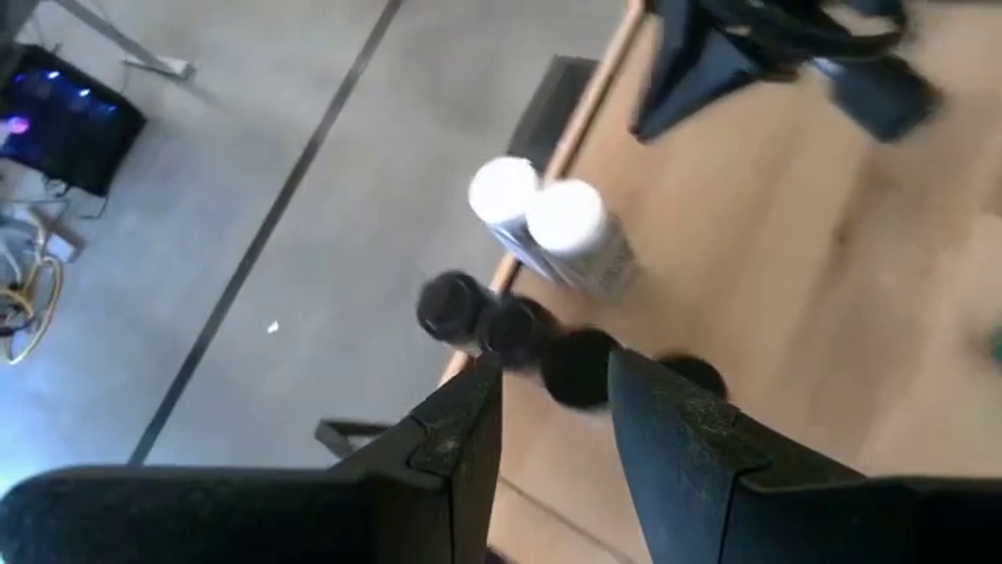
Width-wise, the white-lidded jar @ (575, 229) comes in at 4.4 centimetres.
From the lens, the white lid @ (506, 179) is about 31.2 centimetres away.
